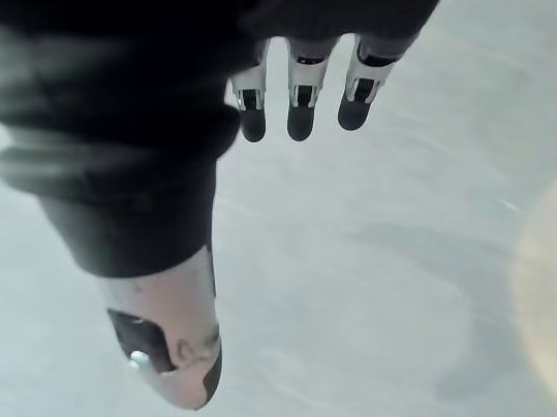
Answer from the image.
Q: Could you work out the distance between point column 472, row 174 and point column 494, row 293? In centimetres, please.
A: 14.7
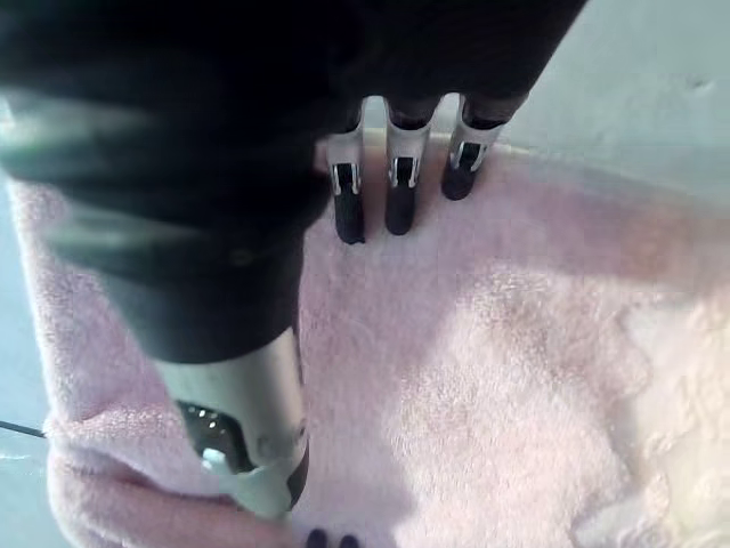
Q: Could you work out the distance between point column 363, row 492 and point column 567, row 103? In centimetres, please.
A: 22.9
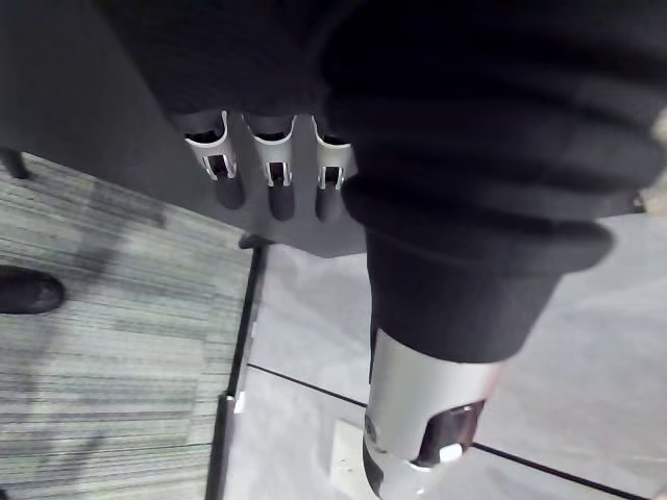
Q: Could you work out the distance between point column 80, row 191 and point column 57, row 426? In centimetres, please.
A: 39.5
